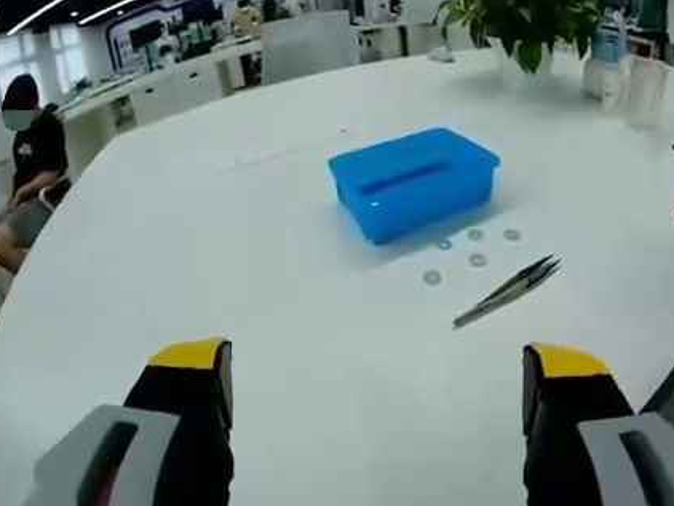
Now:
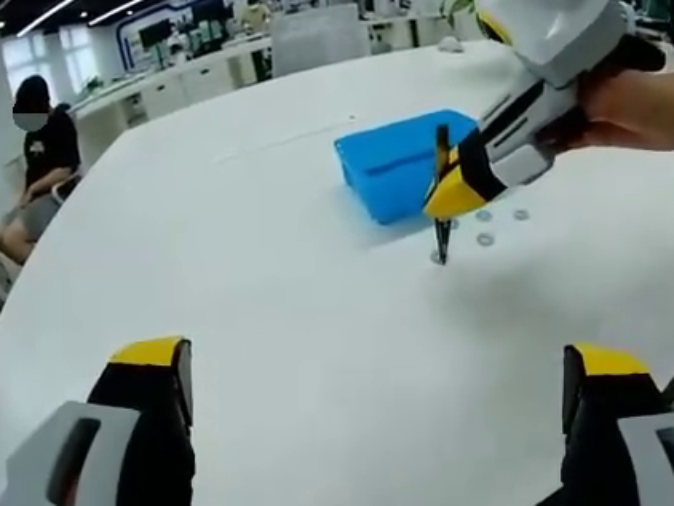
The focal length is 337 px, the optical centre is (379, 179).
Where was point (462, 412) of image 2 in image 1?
[458, 427]
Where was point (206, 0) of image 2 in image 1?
[197, 1]
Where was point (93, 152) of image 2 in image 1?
[82, 156]
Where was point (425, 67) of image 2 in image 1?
[416, 78]
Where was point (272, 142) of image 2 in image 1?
[265, 155]
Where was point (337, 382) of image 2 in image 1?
[339, 400]
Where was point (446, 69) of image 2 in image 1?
[437, 80]
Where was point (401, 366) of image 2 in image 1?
[400, 384]
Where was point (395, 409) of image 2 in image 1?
[395, 425]
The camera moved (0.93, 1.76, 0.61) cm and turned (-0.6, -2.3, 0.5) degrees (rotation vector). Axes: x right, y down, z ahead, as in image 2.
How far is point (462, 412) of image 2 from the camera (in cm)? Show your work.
Same point in image 1: (458, 427)
Lens distortion: too large to triangulate
Estimated depth ~ 16.9 cm
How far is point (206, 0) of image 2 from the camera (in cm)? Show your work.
Same point in image 1: (197, 1)
Lens distortion: too large to triangulate
Estimated depth ~ 408.4 cm
